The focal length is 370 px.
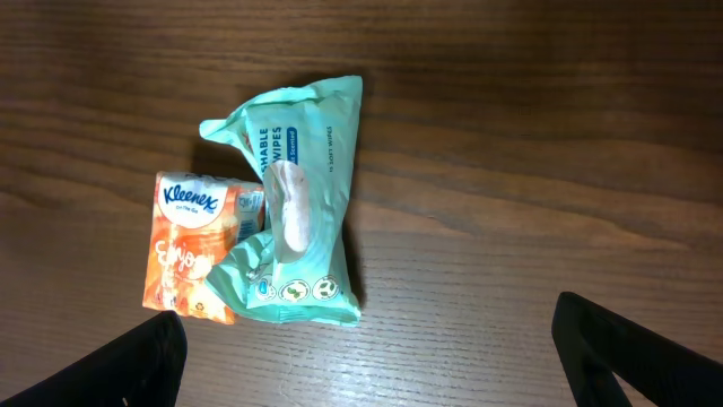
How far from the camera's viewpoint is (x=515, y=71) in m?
0.186

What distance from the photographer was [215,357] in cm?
22.0

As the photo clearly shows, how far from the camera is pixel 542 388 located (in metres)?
0.189

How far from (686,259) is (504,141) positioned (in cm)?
10.3

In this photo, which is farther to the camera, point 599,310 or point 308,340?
point 308,340

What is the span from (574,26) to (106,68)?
26.6 centimetres

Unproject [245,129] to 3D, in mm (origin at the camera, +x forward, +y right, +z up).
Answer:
(172, -53, 34)

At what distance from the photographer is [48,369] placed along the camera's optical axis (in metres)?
0.240

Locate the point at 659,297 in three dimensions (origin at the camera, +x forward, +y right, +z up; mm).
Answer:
(178, 148, -47)

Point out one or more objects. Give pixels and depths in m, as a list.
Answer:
- small orange tissue packet (193,249): 0.180 m
- crinkled mint-green wipes pack (296,204): 0.165 m

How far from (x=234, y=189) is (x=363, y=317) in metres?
0.098

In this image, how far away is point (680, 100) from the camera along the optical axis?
174mm

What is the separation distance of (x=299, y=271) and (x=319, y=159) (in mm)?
51

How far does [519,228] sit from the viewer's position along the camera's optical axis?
188mm

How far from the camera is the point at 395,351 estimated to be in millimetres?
202

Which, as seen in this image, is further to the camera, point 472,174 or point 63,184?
point 63,184

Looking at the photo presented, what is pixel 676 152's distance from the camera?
0.175 m

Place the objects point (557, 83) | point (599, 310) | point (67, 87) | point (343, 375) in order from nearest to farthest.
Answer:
point (599, 310) → point (557, 83) → point (343, 375) → point (67, 87)
